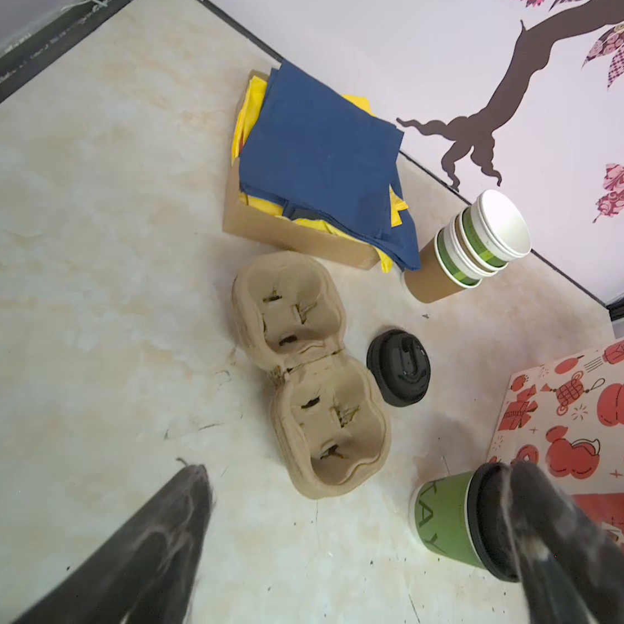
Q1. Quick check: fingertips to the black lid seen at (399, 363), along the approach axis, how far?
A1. Roughly 29.8 centimeters.

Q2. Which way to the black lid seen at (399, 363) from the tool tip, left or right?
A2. Right, that's it.

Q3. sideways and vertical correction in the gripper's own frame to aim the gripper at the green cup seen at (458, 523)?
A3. Move the gripper 9.7 centimeters right and 25.7 centimeters down.

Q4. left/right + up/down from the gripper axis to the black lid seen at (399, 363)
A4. It's 5.8 centimeters right and 20.6 centimeters down.

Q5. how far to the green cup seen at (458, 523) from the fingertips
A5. Distance is 31.3 centimeters.

